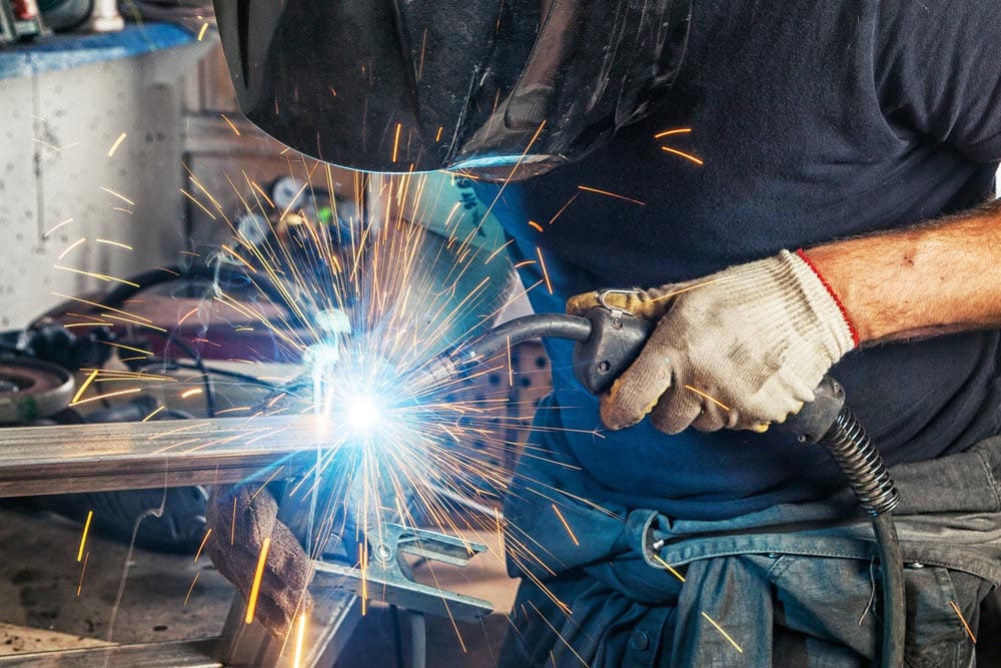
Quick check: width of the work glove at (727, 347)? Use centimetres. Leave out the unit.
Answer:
11.0
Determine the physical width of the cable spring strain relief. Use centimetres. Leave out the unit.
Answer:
2.9
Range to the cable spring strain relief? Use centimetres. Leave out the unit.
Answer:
100.3
